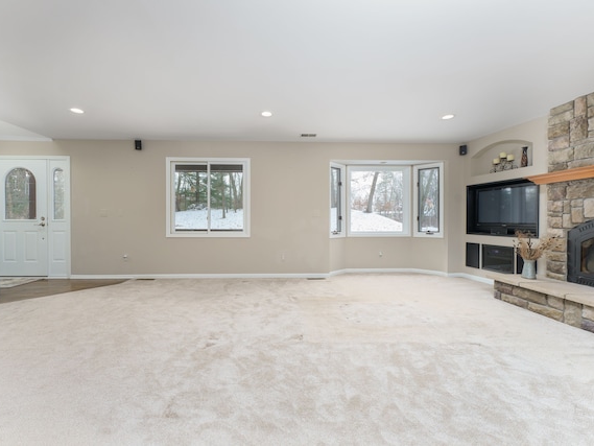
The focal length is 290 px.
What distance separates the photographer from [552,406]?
1.71 m

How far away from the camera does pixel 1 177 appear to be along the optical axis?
495cm

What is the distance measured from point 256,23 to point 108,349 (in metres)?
2.81

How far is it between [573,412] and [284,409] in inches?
64.3

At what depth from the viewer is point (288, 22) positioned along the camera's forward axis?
202 centimetres

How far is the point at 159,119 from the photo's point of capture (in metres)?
4.03

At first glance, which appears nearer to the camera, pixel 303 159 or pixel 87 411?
pixel 87 411

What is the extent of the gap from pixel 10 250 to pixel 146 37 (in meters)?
5.24

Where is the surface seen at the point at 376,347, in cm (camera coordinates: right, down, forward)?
(67, 105, 245)

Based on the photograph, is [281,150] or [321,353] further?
[281,150]

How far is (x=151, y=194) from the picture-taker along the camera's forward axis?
5093 millimetres

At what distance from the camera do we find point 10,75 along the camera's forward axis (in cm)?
273

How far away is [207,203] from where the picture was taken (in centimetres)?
524

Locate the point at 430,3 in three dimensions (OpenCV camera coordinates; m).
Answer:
(0.85, -1.41, 1.87)

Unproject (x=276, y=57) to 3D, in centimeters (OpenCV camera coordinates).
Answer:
(-18, -143, 248)

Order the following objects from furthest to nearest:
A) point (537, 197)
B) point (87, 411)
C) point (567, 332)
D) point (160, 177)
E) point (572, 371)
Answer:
point (160, 177), point (537, 197), point (567, 332), point (572, 371), point (87, 411)

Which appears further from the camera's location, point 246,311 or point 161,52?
point 246,311

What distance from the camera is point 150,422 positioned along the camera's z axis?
1509 millimetres

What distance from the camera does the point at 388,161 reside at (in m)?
5.51

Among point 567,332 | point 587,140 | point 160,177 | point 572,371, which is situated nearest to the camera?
point 572,371

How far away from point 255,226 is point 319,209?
1.23 meters

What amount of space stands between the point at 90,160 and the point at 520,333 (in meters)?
6.59

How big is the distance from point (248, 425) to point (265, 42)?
260 cm
